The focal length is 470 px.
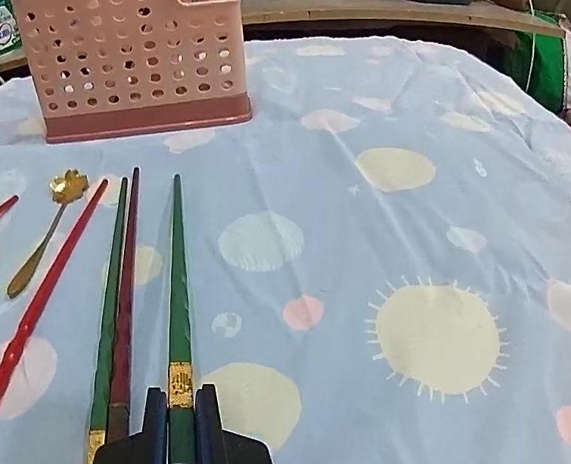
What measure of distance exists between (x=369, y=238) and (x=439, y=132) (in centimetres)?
15.5

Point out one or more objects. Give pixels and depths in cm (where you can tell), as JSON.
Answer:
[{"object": "green chopstick", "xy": [178, 278]}, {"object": "blue spotted cloth", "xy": [445, 203], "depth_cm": 27.6}]

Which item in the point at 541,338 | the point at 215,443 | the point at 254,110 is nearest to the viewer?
the point at 215,443

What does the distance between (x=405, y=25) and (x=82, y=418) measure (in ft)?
2.59

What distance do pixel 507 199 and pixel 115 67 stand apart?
0.30m

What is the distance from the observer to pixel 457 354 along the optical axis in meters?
0.19

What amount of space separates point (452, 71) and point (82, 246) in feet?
1.48

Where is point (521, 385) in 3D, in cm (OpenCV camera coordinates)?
(10.4, 6.0, 17.5)

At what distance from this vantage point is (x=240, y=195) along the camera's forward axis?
0.944 feet

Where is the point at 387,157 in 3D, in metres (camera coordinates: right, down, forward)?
(0.072, -0.052, 0.320)

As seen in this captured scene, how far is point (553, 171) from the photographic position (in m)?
0.31

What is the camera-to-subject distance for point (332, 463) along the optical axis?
152mm

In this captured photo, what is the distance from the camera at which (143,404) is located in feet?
0.56

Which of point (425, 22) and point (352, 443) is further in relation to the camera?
point (425, 22)

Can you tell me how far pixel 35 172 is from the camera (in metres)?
0.33

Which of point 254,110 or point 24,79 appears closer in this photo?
point 254,110

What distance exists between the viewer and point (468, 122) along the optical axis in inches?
14.91

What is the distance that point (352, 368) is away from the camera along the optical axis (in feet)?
0.61
